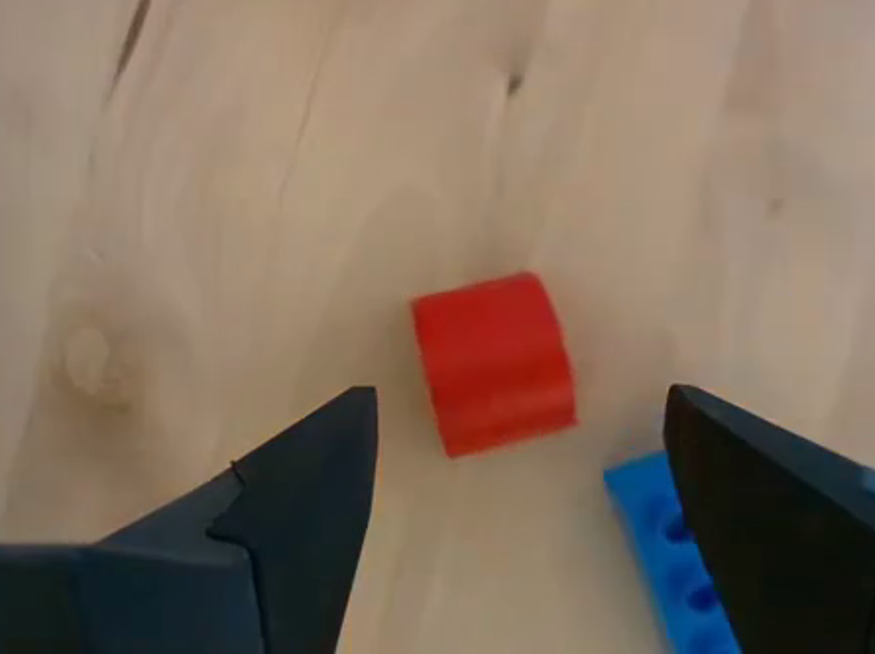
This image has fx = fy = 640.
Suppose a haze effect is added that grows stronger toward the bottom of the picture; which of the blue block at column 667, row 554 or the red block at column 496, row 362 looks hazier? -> the blue block
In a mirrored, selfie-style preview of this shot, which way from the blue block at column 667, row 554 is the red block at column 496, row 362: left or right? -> right
